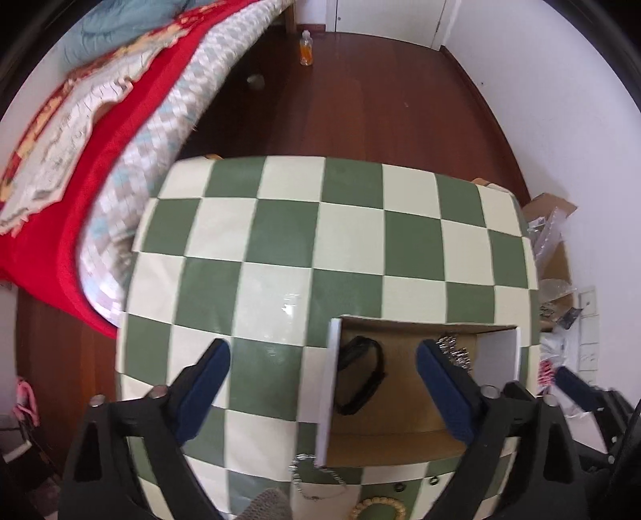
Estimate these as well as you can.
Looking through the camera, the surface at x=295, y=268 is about 25.8 cm away.
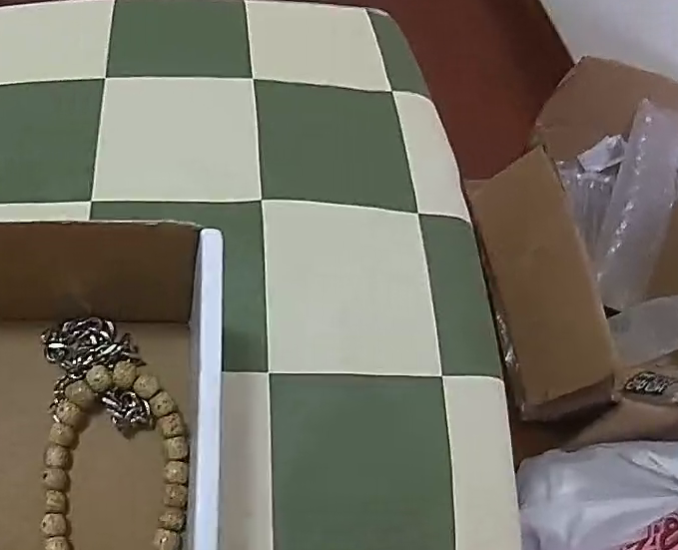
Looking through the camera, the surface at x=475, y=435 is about 25.5 cm away.
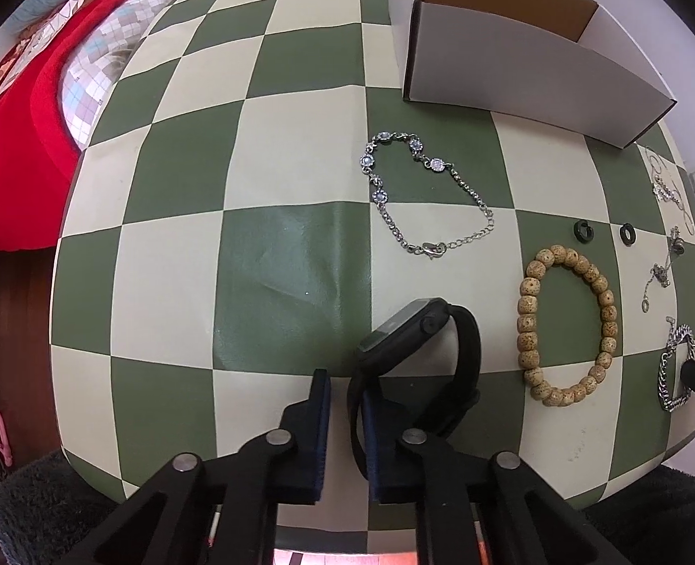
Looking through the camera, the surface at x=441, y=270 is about 13.5 cm away.
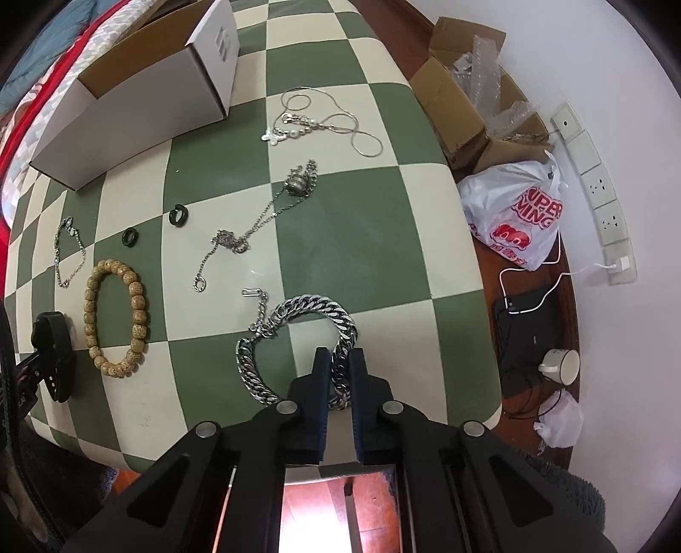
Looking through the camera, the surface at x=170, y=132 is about 13.9 cm away.
